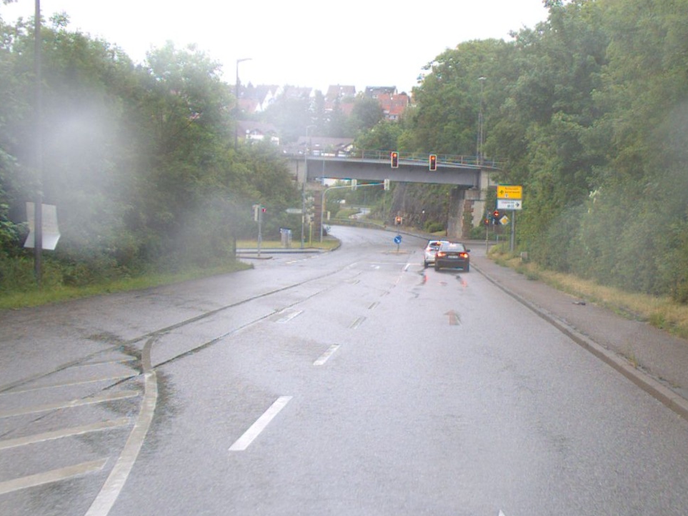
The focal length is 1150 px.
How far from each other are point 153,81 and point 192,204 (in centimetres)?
650

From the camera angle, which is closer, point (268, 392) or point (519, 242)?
point (268, 392)

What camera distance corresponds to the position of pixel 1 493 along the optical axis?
23.6 feet

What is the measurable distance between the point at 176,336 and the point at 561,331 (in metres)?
6.39

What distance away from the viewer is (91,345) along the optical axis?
16.5m

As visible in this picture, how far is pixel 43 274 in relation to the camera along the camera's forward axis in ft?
95.8

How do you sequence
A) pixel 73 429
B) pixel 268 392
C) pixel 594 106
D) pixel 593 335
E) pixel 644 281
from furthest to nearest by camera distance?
pixel 594 106
pixel 644 281
pixel 593 335
pixel 268 392
pixel 73 429

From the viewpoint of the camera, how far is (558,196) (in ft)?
167

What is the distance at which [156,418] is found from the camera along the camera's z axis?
10042mm

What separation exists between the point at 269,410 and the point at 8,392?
9.96ft

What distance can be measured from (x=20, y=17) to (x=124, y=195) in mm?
8202

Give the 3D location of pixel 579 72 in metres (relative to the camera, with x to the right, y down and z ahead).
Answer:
(9.48, -7.16, 45.92)

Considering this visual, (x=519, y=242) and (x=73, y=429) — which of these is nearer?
(x=73, y=429)

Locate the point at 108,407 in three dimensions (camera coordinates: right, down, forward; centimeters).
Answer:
(-210, 128, 1069)

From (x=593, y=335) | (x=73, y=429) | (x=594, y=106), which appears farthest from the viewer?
(x=594, y=106)

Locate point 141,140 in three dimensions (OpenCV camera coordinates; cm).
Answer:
(-734, -410, 4311)

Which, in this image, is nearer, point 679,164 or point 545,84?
point 679,164

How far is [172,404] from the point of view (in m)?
10.8

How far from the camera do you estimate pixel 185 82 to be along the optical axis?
4316 cm

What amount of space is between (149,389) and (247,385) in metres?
0.98

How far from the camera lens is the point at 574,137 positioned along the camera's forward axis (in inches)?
1782

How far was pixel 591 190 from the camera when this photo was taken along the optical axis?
41.3 m

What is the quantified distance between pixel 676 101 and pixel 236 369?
69.8 feet
